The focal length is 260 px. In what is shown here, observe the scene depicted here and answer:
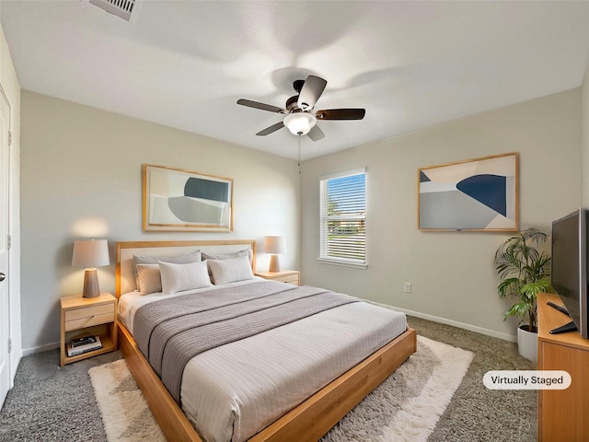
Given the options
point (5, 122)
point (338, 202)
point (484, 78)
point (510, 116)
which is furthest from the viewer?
point (338, 202)

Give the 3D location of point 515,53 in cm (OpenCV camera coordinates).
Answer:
(163, -123, 195)

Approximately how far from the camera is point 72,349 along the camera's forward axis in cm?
243

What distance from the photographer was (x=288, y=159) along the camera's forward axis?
488cm

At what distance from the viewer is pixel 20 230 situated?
8.05 ft

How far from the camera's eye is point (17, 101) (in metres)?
2.35

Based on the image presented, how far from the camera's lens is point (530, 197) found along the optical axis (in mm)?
2662

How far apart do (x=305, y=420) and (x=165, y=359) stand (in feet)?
3.03

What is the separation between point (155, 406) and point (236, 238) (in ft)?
8.52

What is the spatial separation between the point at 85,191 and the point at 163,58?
172 centimetres

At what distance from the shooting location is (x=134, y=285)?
3066 millimetres

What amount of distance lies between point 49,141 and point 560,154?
494 cm

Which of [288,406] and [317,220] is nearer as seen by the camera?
[288,406]

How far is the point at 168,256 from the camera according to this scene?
333 centimetres

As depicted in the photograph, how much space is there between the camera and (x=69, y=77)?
7.55 feet

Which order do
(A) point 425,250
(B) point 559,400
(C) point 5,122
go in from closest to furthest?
(B) point 559,400, (C) point 5,122, (A) point 425,250

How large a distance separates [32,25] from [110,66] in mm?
475

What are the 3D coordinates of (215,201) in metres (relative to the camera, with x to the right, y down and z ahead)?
(-1.14, -0.29, 3.82)

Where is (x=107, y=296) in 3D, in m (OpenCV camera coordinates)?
(-1.87, 0.76, 2.65)

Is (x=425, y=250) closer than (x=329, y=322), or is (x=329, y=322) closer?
(x=329, y=322)

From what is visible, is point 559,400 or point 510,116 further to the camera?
point 510,116

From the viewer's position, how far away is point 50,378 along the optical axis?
211 centimetres

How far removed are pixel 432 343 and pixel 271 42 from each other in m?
3.07
